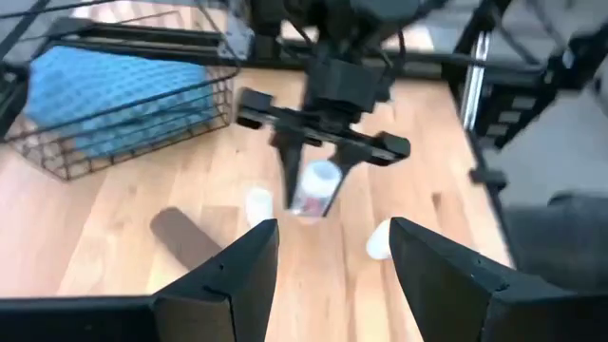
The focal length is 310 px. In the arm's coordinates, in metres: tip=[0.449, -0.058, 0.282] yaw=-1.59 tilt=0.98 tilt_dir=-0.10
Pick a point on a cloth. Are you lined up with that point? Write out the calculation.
Cloth: pixel (85, 82)
Spot straight below the gripper: (286, 341)
Offset right in the image ≈ -0.269 m
Offset up in the image ≈ 0.271 m
Image right, in the arm's axes = (cos(yaw), sin(yaw)) = (cos(-1.59), sin(-1.59)) = (-0.019, -1.000)
Image up, in the arm's axes = (-sin(yaw), cos(yaw)) = (1.000, -0.019)
Move = offset right × image right + offset up × image up = -0.269 × (-0.019, -1.000) + 0.271 × (1.000, -0.019) = (0.276, 0.264) m
New position = tip + move = (0.449, -0.058) + (0.276, 0.264) = (0.725, 0.206) m
Distance to move = √(0.276² + 0.264²) = 0.382 m
Lined up (within 0.02 m)? 0.382 ≥ 0.02, so no
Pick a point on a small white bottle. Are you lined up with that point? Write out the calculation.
Small white bottle: pixel (321, 175)
Spot straight below the gripper: (286, 341)
Offset right in the image ≈ 0.015 m
Offset up in the image ≈ 0.102 m
Image right, in the arm's axes = (cos(yaw), sin(yaw)) = (cos(-1.59), sin(-1.59)) = (-0.019, -1.000)
Image up, in the arm's axes = (-sin(yaw), cos(yaw)) = (1.000, -0.019)
Move = offset right × image right + offset up × image up = 0.015 × (-0.019, -1.000) + 0.102 × (1.000, -0.019) = (0.102, -0.017) m
New position = tip + move = (0.449, -0.058) + (0.102, -0.017) = (0.551, -0.075) m
Distance to move = √(0.102² + (-0.017)²) = 0.103 m
Lined up (within 0.02 m)? 0.103 ≥ 0.02, so no
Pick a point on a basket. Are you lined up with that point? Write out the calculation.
Basket: pixel (117, 77)
Spot straight below the gripper: (286, 341)
Offset right in the image ≈ -0.242 m
Offset up in the image ≈ 0.292 m
Image right, in the arm's axes = (cos(yaw), sin(yaw)) = (cos(-1.59), sin(-1.59)) = (-0.019, -1.000)
Image up, in the arm's axes = (-sin(yaw), cos(yaw)) = (1.000, -0.019)
Move = offset right × image right + offset up × image up = -0.242 × (-0.019, -1.000) + 0.292 × (1.000, -0.019) = (0.297, 0.236) m
New position = tip + move = (0.449, -0.058) + (0.297, 0.236) = (0.746, 0.178) m
Distance to move = √(0.297² + 0.236²) = 0.379 m
Lined up (within 0.02 m)? 0.379 ≥ 0.02, so no
